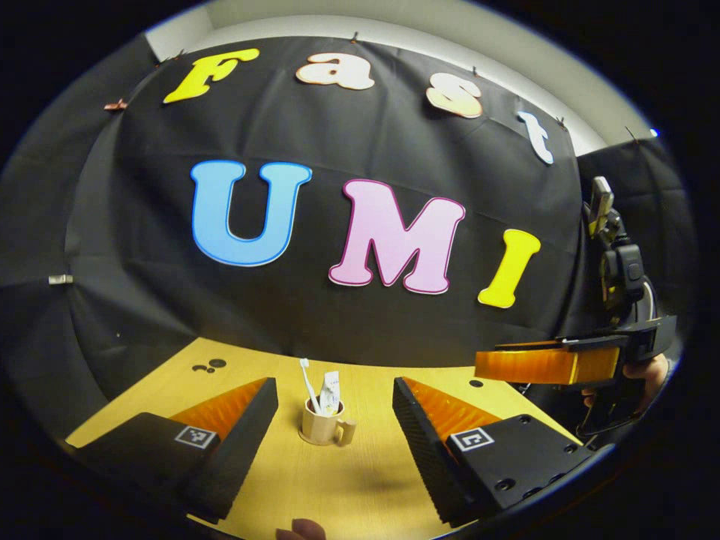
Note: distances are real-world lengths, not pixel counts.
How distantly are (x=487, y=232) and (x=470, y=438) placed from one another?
741mm

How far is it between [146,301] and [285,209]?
1.914 ft

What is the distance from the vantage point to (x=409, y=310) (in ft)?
2.33

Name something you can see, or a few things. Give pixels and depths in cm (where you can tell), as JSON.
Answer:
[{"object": "toothpaste tube", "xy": [330, 390], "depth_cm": 40.3}, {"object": "wooden table", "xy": [339, 487]}, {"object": "beige cup", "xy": [320, 429], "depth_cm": 36.6}]

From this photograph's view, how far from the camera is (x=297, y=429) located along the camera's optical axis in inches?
15.90

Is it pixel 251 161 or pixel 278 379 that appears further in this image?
pixel 278 379

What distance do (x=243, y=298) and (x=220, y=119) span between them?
2.016 ft

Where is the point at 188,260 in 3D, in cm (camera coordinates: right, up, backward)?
(-49.6, 3.5, -57.0)

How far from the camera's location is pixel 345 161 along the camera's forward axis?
0.57 metres

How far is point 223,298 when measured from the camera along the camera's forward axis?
623 mm

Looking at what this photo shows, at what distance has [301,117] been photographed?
0.52 m

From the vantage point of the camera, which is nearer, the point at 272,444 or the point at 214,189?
the point at 272,444

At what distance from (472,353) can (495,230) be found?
0.52 meters

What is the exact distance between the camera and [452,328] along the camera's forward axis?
75.1 centimetres

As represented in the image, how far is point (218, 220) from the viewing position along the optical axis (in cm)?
54.3

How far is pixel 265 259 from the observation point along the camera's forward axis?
0.60m

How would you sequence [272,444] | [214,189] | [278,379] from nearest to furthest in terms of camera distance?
[272,444]
[214,189]
[278,379]

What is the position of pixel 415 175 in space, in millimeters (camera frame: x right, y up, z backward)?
(157, 294, -607)
